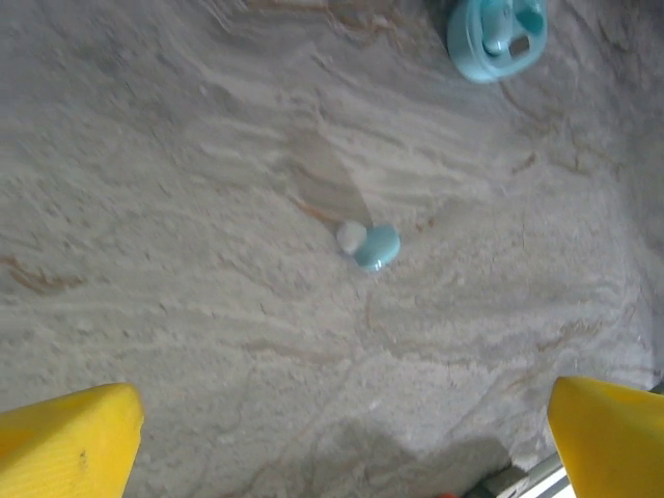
Q1. Looking at the image, how far left or right of the fingertips is the earbud at (376, 247)? Measure in millimeters.
A1. 14 millimeters right

Q2. By how much should the gripper move forward to bring its tips level with the earbud at (376, 247)? Measure in millimeters.
A2. 82 millimeters

